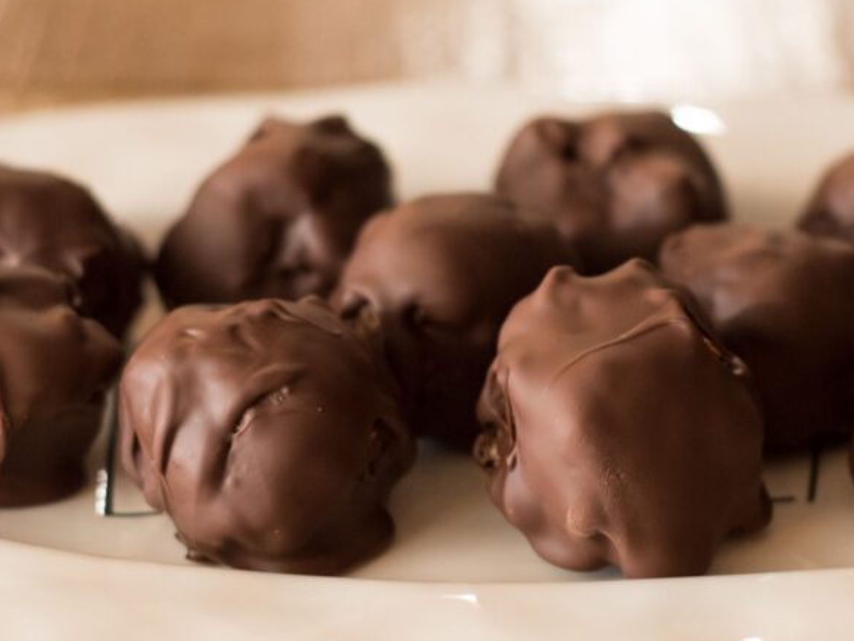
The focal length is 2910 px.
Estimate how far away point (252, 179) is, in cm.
39.3
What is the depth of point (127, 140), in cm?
44.1
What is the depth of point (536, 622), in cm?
33.4
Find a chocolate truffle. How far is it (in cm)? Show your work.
Location: (622, 428)
Opposite edges: (547, 279), (695, 572)
Apparent span = √((695 − 547)² + (572 − 279)²) = 328 px
Physical span ≈ 3.9 cm
Distance = focal length × physical span / apparent span = 2910 × 3.9 / 328 = 34.6 cm
